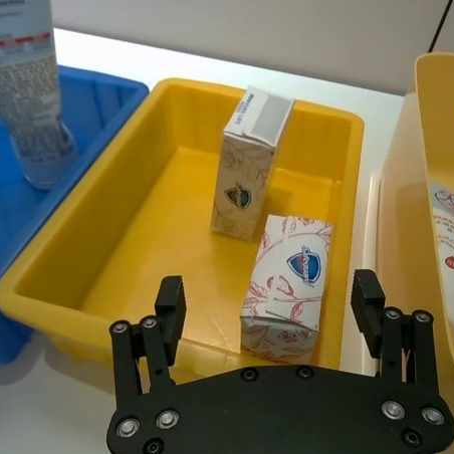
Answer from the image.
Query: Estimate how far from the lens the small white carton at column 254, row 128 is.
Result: About 236 millimetres.
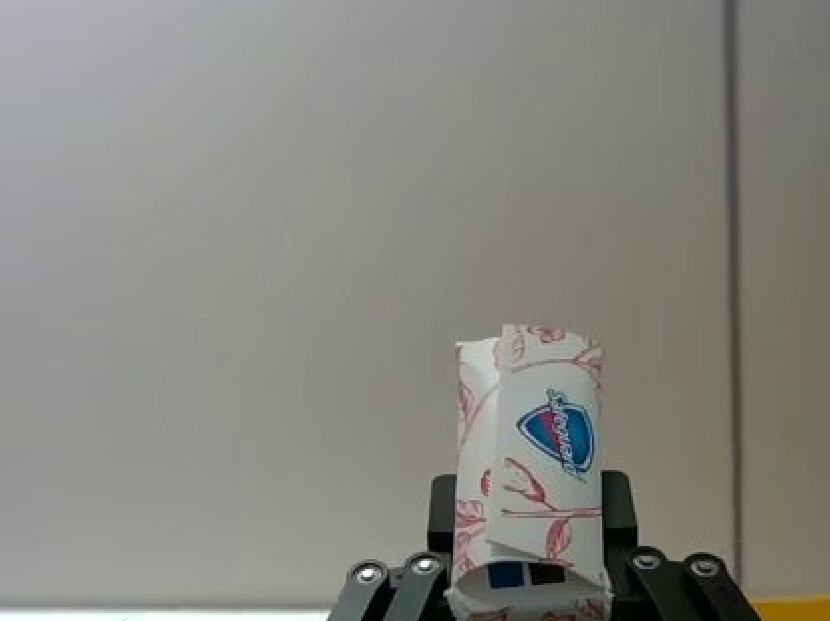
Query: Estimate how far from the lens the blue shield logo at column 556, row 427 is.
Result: About 153 millimetres.
